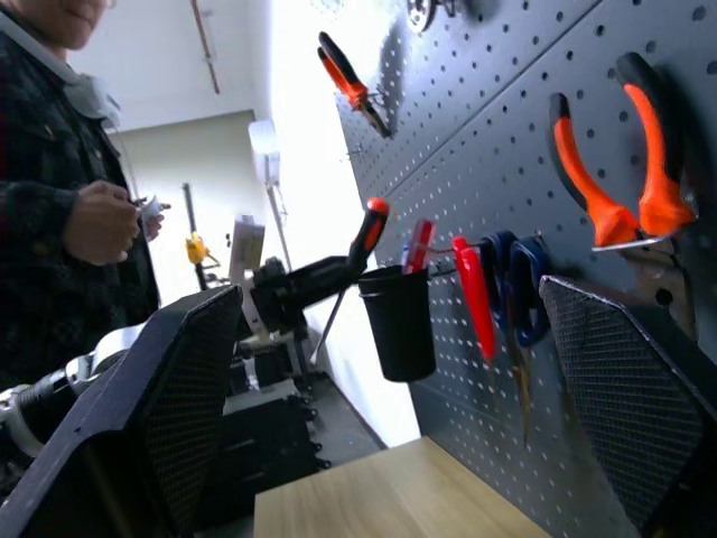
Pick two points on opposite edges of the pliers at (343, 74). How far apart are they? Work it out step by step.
True span ≈ 15.3 cm
Edge pixels: (319, 38), (385, 137)
Apparent span = √((385 − 319)² + (137 − 38)²) = 119 px
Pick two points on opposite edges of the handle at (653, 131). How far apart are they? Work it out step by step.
True span ≈ 8.3 cm
Edge pixels: (642, 58), (670, 233)
Apparent span = √((670 − 642)² + (233 − 58)²) = 177 px
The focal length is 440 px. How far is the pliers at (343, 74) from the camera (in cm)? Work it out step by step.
Distance from the camera = focal length × true span / apparent span = 440 × 15.3 / 119 = 56.6 cm
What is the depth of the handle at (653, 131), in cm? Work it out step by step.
Distance from the camera = focal length × true span / apparent span = 440 × 8.3 / 177 = 20.6 cm
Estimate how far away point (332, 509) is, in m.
0.615
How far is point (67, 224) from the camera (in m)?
0.586
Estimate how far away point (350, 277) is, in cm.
40.5
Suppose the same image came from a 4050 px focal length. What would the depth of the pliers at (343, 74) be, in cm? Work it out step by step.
Distance from the camera = focal length × true span / apparent span = 4050 × 15.3 / 119 = 520.7 cm
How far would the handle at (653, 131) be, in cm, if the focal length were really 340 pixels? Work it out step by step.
Distance from the camera = focal length × true span / apparent span = 340 × 8.3 / 177 = 15.9 cm
